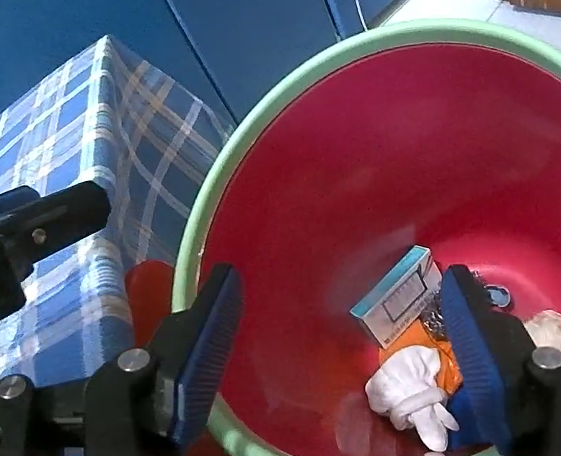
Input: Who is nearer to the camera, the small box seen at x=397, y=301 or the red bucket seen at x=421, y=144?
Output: the red bucket
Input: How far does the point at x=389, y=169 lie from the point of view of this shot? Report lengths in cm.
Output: 32.2 cm
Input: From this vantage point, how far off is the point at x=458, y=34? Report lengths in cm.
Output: 21.3 cm
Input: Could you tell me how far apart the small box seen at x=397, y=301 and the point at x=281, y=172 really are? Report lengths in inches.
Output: 6.8 in
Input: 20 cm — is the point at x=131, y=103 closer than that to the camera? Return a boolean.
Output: false
